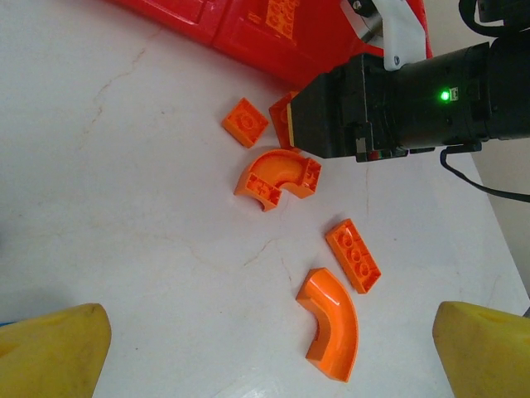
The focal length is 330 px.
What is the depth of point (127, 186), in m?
0.22
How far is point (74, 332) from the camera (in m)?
0.08
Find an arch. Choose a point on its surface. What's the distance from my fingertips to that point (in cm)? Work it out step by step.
Where the fingertips would meet: pixel (270, 319), depth ≈ 9.4 cm
Arch: pixel (331, 323), depth ≈ 25.9 cm
Forward = object depth - fingertip depth = 25.9 - 9.4 = 16.5 cm
Right of the fingertips ≈ 5.1 cm
Down from the fingertips ≈ 6.5 cm
Straight-line distance = √(forward² + right² + down²) = √(16.5² + 5.1² + 6.5²) = 18.5 cm
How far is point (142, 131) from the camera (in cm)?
23.3
